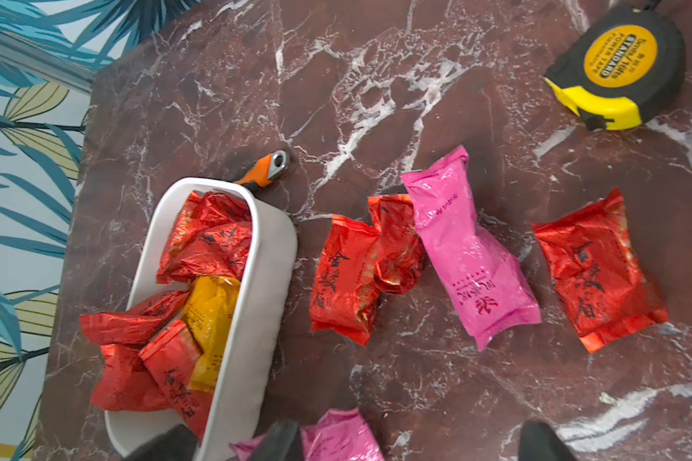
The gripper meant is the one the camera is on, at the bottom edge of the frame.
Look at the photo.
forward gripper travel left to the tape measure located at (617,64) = 20.7 centimetres
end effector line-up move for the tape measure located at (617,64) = 13.1 centimetres right and 4.8 centimetres up
